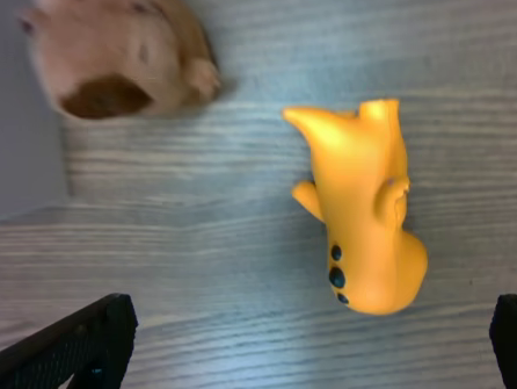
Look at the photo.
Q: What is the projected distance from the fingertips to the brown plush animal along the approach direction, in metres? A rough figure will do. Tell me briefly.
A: Still 0.12 m.
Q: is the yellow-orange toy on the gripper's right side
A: Yes
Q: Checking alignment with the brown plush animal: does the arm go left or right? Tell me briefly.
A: Easy: left.
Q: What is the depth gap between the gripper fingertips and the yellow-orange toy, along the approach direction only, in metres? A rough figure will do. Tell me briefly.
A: Roughly 0.13 m.
